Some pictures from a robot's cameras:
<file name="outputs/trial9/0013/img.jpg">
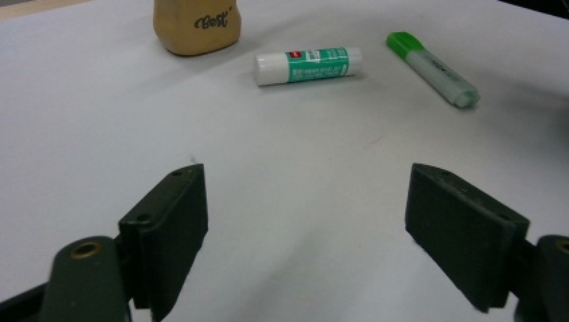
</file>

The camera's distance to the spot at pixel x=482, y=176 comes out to 20.8 cm.
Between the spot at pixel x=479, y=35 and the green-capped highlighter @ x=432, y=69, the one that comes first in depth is the green-capped highlighter @ x=432, y=69.
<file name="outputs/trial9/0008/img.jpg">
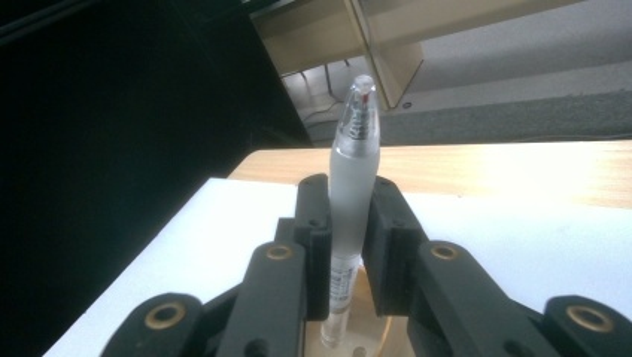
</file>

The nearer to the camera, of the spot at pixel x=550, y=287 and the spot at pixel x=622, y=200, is the spot at pixel x=550, y=287.
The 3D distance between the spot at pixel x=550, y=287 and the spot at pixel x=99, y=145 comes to 117.4 cm.
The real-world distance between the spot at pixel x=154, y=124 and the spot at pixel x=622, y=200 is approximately 121.5 cm.
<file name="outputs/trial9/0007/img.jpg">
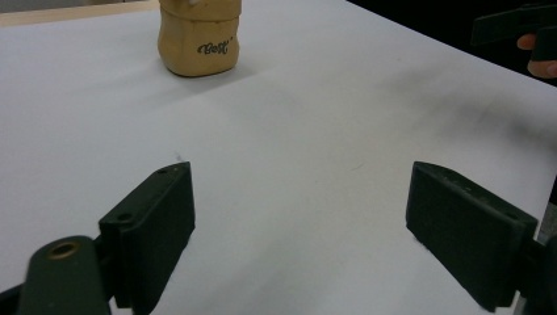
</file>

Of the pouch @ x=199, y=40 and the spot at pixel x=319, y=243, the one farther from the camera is the pouch @ x=199, y=40.
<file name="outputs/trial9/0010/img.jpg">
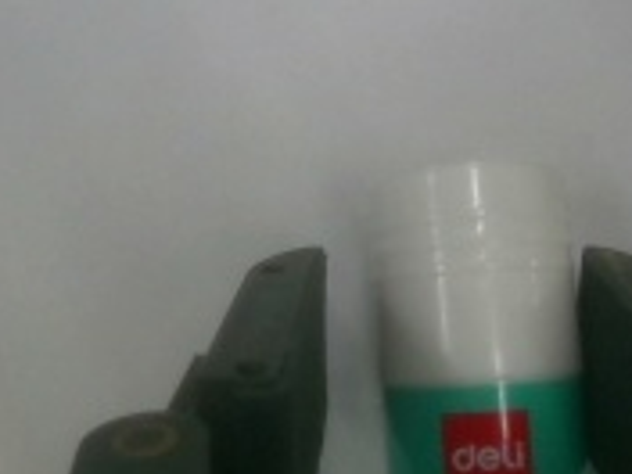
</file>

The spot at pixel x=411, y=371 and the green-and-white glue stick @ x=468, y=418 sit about 0.9 cm from each other.
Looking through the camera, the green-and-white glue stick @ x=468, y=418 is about 8.8 cm away.
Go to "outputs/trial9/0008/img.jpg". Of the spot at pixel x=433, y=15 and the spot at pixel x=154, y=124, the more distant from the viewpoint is the spot at pixel x=433, y=15.
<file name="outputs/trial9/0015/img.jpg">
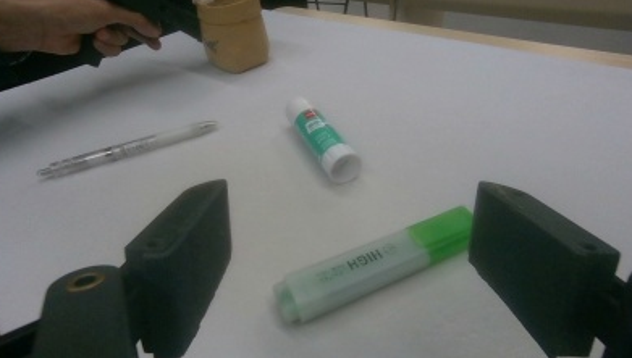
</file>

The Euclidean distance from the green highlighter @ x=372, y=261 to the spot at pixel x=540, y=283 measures 11.1 cm.
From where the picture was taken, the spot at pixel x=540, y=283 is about 7.5 cm away.
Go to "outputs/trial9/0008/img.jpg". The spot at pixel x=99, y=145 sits 101.5 cm from the camera.
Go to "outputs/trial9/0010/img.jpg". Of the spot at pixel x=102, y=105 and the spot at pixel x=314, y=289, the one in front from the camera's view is the spot at pixel x=314, y=289.
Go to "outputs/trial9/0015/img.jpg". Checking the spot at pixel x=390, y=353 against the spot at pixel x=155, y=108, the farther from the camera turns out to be the spot at pixel x=155, y=108.
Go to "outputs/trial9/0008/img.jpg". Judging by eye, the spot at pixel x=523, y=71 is 151.6 cm from the camera.
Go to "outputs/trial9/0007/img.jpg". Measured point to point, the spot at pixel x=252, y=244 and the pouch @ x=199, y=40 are 20.0 cm apart.
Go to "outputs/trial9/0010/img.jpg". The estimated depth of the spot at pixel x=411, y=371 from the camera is 9.3 cm.
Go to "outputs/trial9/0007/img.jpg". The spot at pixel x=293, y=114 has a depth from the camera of 28.2 cm.
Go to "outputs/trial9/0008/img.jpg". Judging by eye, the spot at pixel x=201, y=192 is 51.8 cm from the camera.
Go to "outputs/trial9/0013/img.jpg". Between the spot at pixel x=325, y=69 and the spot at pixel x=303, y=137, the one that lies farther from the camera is the spot at pixel x=325, y=69.
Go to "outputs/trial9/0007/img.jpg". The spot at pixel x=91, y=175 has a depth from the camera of 19.3 cm.
